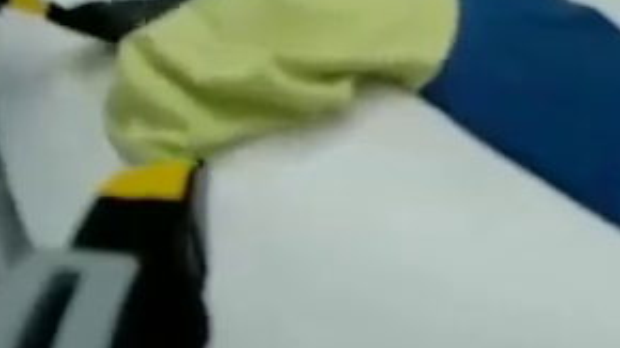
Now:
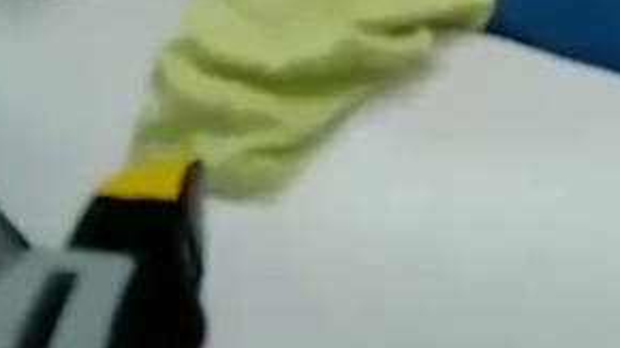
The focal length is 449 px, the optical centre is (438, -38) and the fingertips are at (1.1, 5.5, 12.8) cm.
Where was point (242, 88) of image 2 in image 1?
[173, 89]
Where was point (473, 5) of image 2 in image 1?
[414, 62]
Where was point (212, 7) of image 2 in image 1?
[185, 11]
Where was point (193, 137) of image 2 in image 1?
[130, 123]
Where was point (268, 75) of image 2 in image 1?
[195, 84]
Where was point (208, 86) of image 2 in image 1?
[148, 78]
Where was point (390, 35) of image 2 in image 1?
[312, 78]
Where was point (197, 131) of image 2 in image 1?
[133, 117]
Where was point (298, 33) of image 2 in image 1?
[233, 53]
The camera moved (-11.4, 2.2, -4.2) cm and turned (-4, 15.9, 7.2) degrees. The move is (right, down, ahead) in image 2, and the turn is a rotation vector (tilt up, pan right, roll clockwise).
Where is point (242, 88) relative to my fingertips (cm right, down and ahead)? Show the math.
Match in image 1: (173, 89)
Lens distortion: too large to triangulate
Depth ≈ 24.5 cm
Right of the camera ≈ -11.8 cm
Down from the camera ≈ 7.6 cm
Offset = (right, down, depth) − fingertips = (-11.8, 7.6, 24.5) − (1.1, 5.5, 12.8) = (-12.9, 2.1, 11.7) cm
Between the fingers? no
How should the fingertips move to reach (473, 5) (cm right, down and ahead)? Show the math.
Match in image 1: (414, 62)
Lens distortion: small
With the camera's turn undone = (414, 62) rotated by (4, -15.9, -7.2) degrees = (297, 44)
Disparity in x = 297 − 473 = -176 px
Pixels from centre = 297 − 438 = -141 px
Depth = (focal length × move right − pixels from centre × move ahead) ÷ disparity = (449 × (-11.4) − (-141) × (-4.2)) ÷ (-176) = (-5118.6 − 592.2) ÷ (-176) = -5710.8 ÷ (-176) = 32.4 cm
Right of the camera = (x − centre x) × depth ÷ focal length = (473 − 438) × 32.4 ÷ 449 = 2.5 cm
Down from the camera = (y − centre y) × depth ÷ focal length = (5 − (-38)) × 32.4 ÷ 449 = 3.1 cm
Offset = (right, down, depth) − fingertips = (2.5, 3.1, 32.4) − (1.1, 5.5, 12.8) = (1.4, -2.4, 19.6) cm
Between the fingers? no
